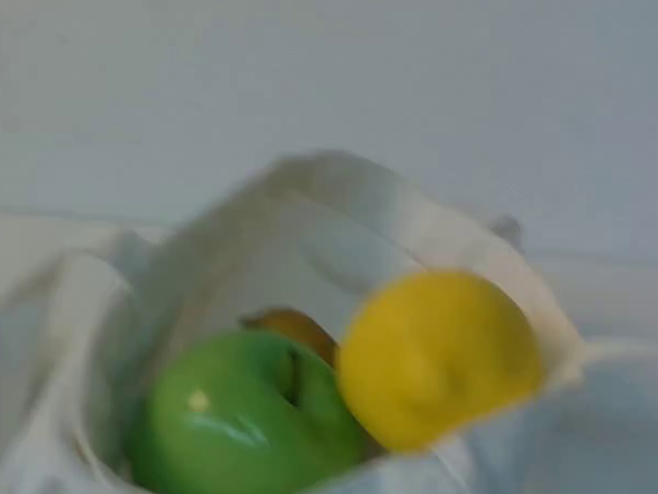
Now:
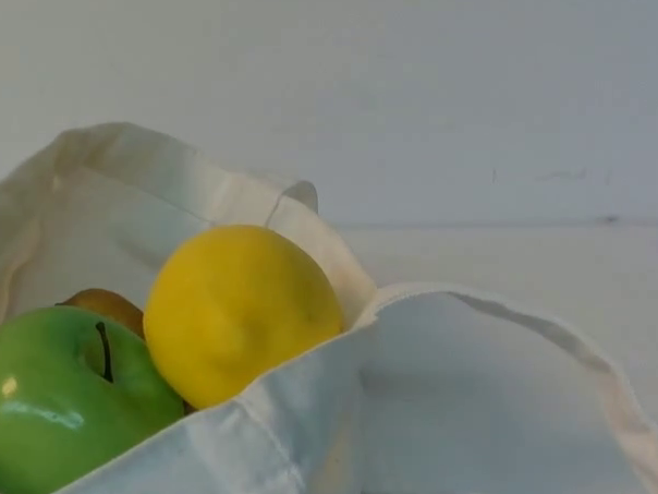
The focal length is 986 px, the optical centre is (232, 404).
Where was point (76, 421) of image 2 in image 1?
[258, 440]
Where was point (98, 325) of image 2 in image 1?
[291, 351]
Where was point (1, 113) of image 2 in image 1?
[198, 117]
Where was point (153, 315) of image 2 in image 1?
[350, 350]
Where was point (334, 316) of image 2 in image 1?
[535, 367]
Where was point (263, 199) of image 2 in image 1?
[466, 232]
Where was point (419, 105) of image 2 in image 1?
[628, 137]
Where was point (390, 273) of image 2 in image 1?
[577, 309]
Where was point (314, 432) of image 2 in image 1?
[507, 488]
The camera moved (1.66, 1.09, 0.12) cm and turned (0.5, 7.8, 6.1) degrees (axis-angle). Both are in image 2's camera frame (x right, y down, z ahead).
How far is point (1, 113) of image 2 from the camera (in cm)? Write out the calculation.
Match in image 1: (198, 117)
Lens distortion: small
Corrected for the turn = (198, 117) rotated by (-0.5, -7.8, -6.1) degrees = (32, 134)
Shift in x = 32 - 1 = 31 px
Pixels from centre = 32 - 232 = -200 px
Depth = (focal length * move right - pixels from centre * move ahead) / shift = (986 * 1.66 - (-200) * 0.12) / 31 = (1636.76 - (-24)) / 31 = 1660.76 / 31 = 53.6 cm
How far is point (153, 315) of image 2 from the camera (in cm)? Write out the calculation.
Match in image 1: (350, 350)
Lens distortion: small
Corrected for the turn = (350, 350) rotated by (-0.5, -7.8, -6.1) degrees = (210, 354)
Shift in x = 210 - 153 = 57 px
Pixels from centre = 210 - 232 = -22 px
Depth = (focal length * move right - pixels from centre * move ahead) / shift = (986 * 1.66 - (-22) * 0.12) / 57 = (1636.76 - (-2.64)) / 57 = 1639.4 / 57 = 28.8 cm
